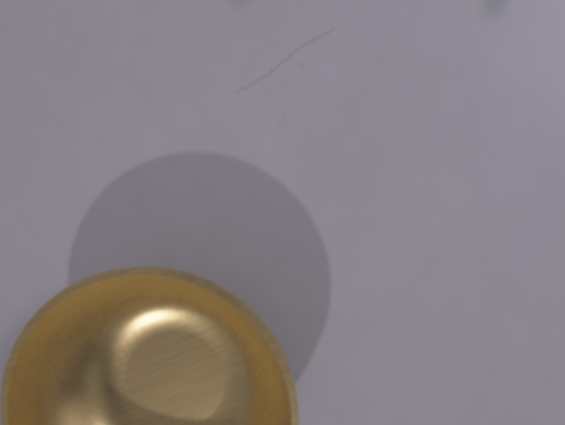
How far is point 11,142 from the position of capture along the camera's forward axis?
0.858 feet

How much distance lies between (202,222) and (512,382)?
16.5 centimetres

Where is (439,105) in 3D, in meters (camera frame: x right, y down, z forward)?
(0.071, -0.049, 0.240)

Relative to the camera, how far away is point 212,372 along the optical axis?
0.846ft

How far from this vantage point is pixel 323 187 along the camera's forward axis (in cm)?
24.8

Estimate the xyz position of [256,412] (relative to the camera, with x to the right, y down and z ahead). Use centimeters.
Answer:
(-1.2, 9.3, 25.1)

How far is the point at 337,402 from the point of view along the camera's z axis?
0.26m

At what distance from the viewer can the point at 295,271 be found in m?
0.25

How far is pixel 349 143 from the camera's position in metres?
0.24

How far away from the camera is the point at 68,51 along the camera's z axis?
0.26 metres

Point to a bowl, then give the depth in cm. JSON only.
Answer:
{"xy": [149, 394], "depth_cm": 26.2}

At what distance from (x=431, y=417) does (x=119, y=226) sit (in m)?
0.17

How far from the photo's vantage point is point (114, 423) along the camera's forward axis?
0.26 meters

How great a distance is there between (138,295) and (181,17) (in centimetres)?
12.8

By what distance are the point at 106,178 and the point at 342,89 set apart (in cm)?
11.8
